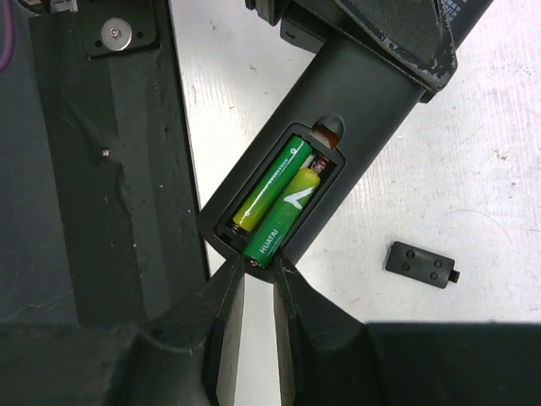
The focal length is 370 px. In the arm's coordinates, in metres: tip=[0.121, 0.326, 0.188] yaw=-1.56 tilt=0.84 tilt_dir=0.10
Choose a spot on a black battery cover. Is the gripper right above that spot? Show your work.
Black battery cover: at (423, 264)
Where the gripper would land: (257, 266)
Gap right in the image ≈ 0.124 m
Gap up in the image ≈ -0.024 m
Image right, in the arm's axes = (cos(yaw), sin(yaw)) = (cos(-1.56), sin(-1.56)) = (0.011, -1.000)
Image up, in the arm's axes = (-sin(yaw), cos(yaw)) = (1.000, 0.011)
Move = gap right × image right + gap up × image up = 0.124 × (0.011, -1.000) + (-0.024) × (1.000, 0.011) = (-0.023, -0.124) m
Goal = tip + move = (0.121, 0.326) + (-0.023, -0.124) = (0.098, 0.202) m
Length of the move = √((-0.023)² + (-0.124)²) = 0.126 m
Lined up (within 0.02 m)? 0.126 ≥ 0.02, so no
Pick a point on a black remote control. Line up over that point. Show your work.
Black remote control: at (361, 88)
Where the gripper would land: (257, 266)
Gap right in the image ≈ 0.042 m
Gap up in the image ≈ 0.072 m
Image right, in the arm's axes = (cos(yaw), sin(yaw)) = (cos(-1.56), sin(-1.56)) = (0.011, -1.000)
Image up, in the arm's axes = (-sin(yaw), cos(yaw)) = (1.000, 0.011)
Move = gap right × image right + gap up × image up = 0.042 × (0.011, -1.000) + 0.072 × (1.000, 0.011) = (0.072, -0.041) m
Goal = tip + move = (0.121, 0.326) + (0.072, -0.041) = (0.193, 0.285) m
Length of the move = √(0.072² + (-0.041)²) = 0.083 m
Lined up before moving (within 0.02 m)? 0.083 ≥ 0.02, so no
